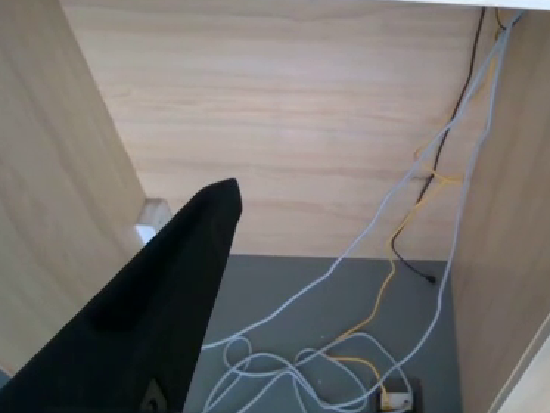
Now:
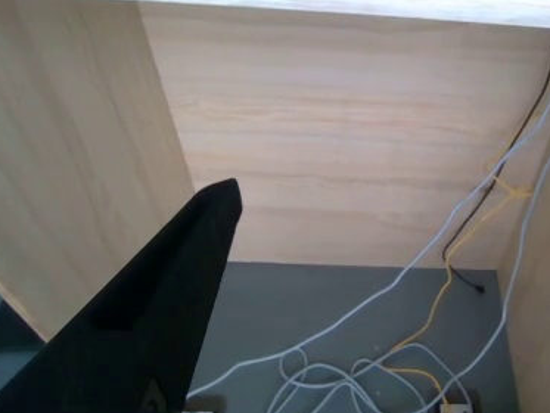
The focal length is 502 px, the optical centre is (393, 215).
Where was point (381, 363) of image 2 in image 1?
[325, 352]
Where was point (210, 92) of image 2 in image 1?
[140, 81]
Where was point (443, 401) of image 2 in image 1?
[382, 390]
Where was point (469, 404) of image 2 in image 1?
[410, 393]
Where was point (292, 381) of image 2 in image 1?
[235, 369]
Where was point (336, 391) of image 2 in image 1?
[278, 380]
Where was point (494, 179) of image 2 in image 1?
[429, 168]
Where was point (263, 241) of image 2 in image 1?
hidden
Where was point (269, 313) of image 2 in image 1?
[217, 302]
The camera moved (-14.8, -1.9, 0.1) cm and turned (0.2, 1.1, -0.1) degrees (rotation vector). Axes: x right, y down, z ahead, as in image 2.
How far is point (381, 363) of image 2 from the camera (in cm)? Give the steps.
In image 1: (325, 352)
Lens distortion: small
Without the rotation = (325, 352) rotated by (-0.2, -1.1, 0.1) degrees = (315, 354)
Shift in x = 315 − 381 = -66 px
Pixels from centre = 315 − 393 = -78 px
Depth = (focal length × move right − pixels from centre × move ahead) ÷ shift = (502 × (-14.8) − (-78) × 0.1) ÷ (-66) = (-7429.6 − (-7.8)) ÷ (-66) = -7421.8 ÷ (-66) = 112.5 cm
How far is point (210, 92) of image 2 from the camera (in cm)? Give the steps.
In image 1: (140, 81)
Lens distortion: small
Without the rotation = (140, 81) rotated by (-0.2, -1.1, 0.1) degrees = (128, 81)
Shift in x = 128 − 210 = -82 px
Pixels from centre = 128 − 393 = -265 px
Depth = (focal length × move right − pixels from centre × move ahead) ÷ shift = (502 × (-14.8) − (-265) × 0.1) ÷ (-82) = (-7429.6 − (-26.5)) ÷ (-82) = -7403.1 ÷ (-82) = 90.3 cm
